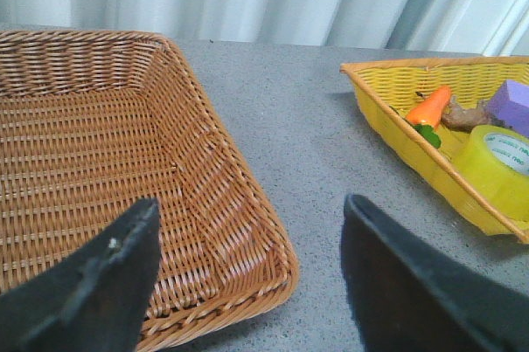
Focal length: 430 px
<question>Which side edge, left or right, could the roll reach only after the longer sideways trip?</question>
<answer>Left.</answer>
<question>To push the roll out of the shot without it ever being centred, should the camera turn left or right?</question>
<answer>Left.</answer>
